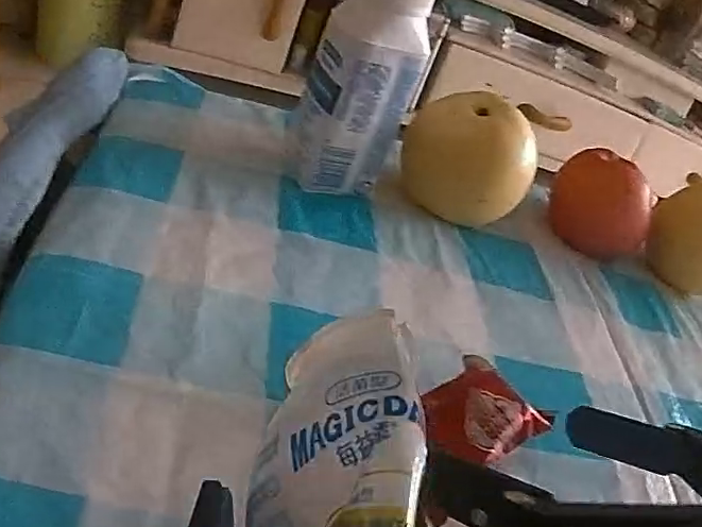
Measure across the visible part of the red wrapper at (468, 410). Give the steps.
Actual span ≈ 3.6 cm
Edges: (441, 385), (510, 450)
Apparent span = sqrt((510 - 441)^2 + (450 - 385)^2) = 95 px
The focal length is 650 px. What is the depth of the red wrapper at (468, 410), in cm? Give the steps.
Distance = focal length * actual span / apparent span = 650 * 3.6 / 95 = 24.6 cm
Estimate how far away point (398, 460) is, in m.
0.106
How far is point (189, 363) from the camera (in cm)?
24.9
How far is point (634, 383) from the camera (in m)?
0.329
